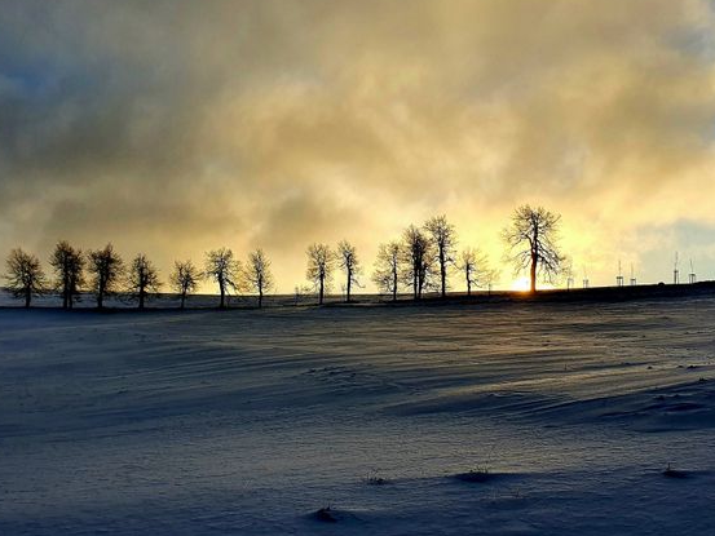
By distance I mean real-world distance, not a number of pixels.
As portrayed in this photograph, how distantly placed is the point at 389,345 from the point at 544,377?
1295cm

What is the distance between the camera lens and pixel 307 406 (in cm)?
1573

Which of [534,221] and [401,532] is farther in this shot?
[534,221]

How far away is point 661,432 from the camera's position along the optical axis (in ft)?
33.8

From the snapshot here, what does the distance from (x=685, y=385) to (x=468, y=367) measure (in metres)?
7.74

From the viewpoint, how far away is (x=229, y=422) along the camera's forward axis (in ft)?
46.9

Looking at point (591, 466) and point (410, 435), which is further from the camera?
point (410, 435)

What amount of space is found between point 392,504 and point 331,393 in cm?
974

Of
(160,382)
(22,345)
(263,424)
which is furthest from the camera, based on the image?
(22,345)

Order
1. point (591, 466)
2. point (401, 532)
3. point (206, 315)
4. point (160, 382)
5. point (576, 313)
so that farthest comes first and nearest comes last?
point (206, 315) → point (576, 313) → point (160, 382) → point (591, 466) → point (401, 532)

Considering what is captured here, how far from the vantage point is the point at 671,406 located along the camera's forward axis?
1171cm

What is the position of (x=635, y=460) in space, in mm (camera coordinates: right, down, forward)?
(4063, 2818, 8681)

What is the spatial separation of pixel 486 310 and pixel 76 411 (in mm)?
43276

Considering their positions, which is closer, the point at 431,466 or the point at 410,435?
the point at 431,466

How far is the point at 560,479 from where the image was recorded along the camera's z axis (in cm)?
804

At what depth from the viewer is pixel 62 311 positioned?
76443mm

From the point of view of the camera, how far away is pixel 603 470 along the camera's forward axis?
27.2 feet

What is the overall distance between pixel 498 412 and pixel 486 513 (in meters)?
6.33

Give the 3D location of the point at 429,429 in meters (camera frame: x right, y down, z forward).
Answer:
(1.48, 3.31, 12.13)

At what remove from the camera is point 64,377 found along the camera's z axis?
2489 cm

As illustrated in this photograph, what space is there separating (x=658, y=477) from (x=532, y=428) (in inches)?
151

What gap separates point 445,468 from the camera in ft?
29.7

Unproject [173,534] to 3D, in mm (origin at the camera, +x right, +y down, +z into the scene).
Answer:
(-2107, 3058, 6797)
